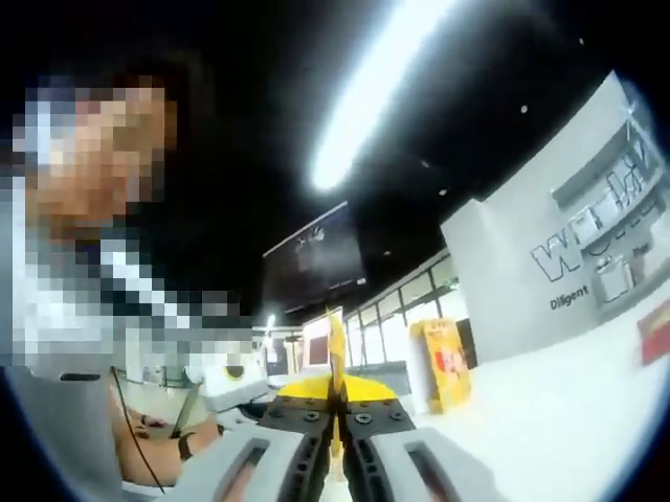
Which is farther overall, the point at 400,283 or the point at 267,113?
the point at 400,283

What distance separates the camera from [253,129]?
5.117ft

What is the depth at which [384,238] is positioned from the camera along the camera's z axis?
126.06 inches

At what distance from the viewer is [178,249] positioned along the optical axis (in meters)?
2.446

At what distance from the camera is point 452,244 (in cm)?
267.6

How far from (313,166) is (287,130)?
0.482m

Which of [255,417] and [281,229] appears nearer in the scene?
[255,417]

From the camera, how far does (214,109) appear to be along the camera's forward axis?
1281mm

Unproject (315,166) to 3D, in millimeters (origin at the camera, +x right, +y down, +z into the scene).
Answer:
(-229, -1021, 2008)

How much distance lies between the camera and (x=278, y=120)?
1.546m

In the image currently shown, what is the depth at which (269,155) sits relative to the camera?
5.978 feet

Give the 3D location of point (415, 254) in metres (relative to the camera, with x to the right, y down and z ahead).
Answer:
(1.314, -0.260, 3.639)

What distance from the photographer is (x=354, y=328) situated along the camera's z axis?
210.55 inches

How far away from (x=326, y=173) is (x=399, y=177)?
95.4 cm

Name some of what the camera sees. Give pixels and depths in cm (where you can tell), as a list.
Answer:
- coffee pouch [336, 343]
- tall yellow box [444, 362]: 47.1 cm

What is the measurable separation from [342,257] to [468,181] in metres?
2.589

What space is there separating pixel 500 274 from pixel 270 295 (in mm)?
2418

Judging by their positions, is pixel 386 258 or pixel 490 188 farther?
pixel 386 258
